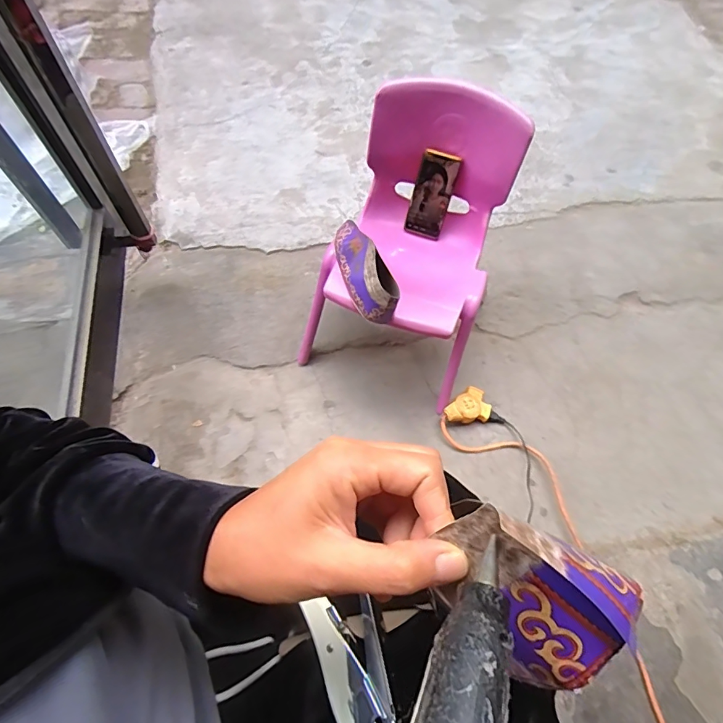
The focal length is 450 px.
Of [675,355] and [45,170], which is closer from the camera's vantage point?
[675,355]

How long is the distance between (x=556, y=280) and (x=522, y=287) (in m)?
0.091

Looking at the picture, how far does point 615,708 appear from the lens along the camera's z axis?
744 mm

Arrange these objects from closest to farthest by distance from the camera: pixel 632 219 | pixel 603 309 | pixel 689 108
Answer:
pixel 603 309, pixel 632 219, pixel 689 108

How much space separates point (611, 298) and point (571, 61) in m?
0.882

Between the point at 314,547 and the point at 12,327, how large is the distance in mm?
1136

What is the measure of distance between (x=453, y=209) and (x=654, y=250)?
0.658 m

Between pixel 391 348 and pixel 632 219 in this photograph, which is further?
pixel 632 219

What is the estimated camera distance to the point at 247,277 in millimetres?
1138

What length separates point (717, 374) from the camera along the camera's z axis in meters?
1.023

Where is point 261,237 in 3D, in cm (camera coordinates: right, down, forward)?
(-26.4, -32.8, 119.9)

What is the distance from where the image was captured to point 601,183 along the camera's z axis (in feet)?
4.136

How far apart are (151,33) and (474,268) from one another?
4.639ft

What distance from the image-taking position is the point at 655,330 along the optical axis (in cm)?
107.6

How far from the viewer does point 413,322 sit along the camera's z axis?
2.628 ft

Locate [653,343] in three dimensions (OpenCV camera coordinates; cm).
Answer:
(68.4, -4.1, 105.8)

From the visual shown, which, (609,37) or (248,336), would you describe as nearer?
(248,336)

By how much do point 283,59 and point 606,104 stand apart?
99.8cm

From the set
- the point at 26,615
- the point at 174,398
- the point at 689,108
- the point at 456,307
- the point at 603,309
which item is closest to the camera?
the point at 26,615

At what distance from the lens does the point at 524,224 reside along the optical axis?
4.018ft

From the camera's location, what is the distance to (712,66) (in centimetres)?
145.3

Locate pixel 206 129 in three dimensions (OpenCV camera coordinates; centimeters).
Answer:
(-45.5, -68.1, 132.5)

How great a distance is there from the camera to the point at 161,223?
119.9cm
